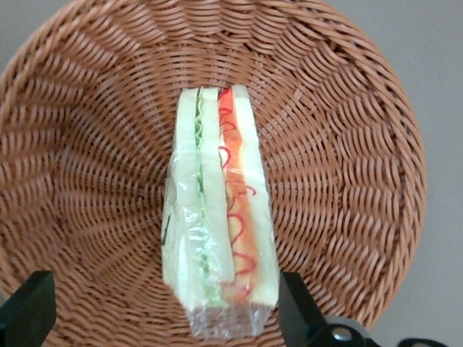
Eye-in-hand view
Operator: Is the basket seen at column 78, row 140 inside 10 in of the manipulator's finger tips? Write 1 for yes and 0 for no.
Robot: 1
Operator: Is the sandwich seen at column 218, row 209 inside 4 in of the manipulator's finger tips? Write 1 for yes and 0 for no.
Robot: 1
